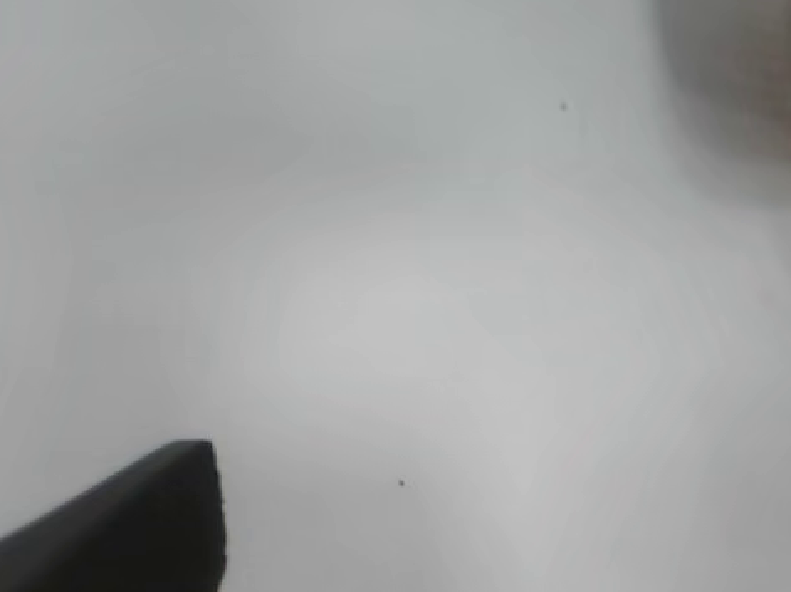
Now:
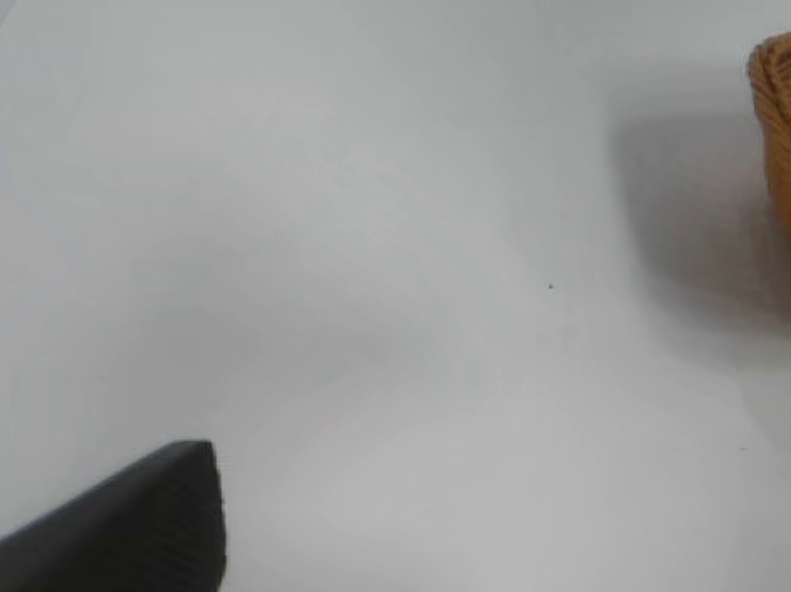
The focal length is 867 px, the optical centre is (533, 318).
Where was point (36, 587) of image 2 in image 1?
on the gripper
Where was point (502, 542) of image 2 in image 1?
[503, 398]
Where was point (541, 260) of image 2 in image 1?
[552, 68]
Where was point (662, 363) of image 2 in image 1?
[686, 196]
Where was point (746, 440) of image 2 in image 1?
[774, 288]
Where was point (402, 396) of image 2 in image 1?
[392, 231]
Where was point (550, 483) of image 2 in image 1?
[556, 334]
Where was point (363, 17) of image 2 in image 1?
out of view
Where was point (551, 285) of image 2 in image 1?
[563, 100]
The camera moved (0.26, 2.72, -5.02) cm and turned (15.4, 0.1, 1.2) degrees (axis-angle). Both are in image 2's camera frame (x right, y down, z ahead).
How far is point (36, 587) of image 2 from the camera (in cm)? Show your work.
Same point in image 1: it moves with the camera, so can't triangulate
Estimated depth ≈ 8.0 cm
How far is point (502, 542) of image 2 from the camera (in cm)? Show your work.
Same point in image 1: (503, 398)
Lens distortion: small
Corrected for the turn = (503, 398) rotated by (-15.4, -0.1, -1.2) degrees = (504, 646)
Disparity in y = 646 - 542 = 104 px
Pixels from centre = 646 - 318 = 328 px
Depth = (focal length · move down - pixels from centre · move ahead) / disparity = (867 · 2.72 - 328 · (-5.02)) / 104 = (2358.24 - (-1646.56)) / 104 = 4004.8 / 104 = 38.5 cm
